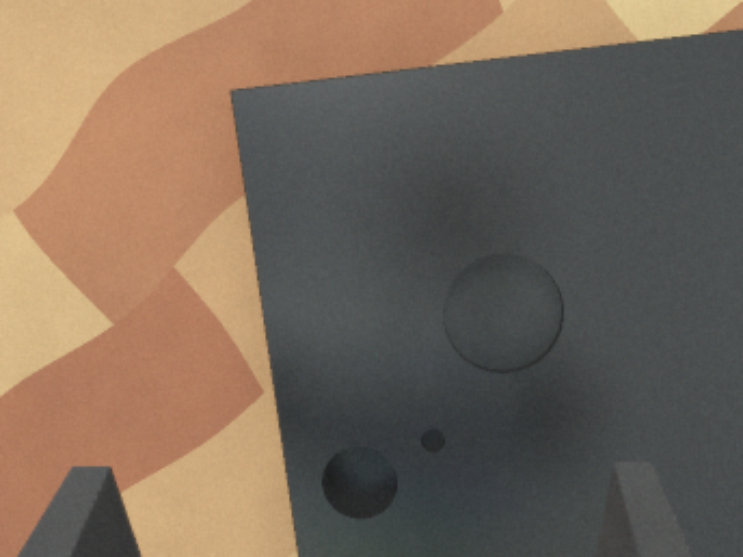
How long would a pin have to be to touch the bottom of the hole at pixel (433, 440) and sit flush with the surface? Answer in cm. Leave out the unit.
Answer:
0.4
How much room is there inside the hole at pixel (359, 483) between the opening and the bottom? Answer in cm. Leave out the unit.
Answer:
1.2
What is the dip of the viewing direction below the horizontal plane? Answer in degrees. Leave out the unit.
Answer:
83
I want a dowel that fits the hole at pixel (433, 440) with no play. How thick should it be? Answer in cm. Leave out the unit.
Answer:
0.6
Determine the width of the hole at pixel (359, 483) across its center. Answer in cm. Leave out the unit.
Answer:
1.8
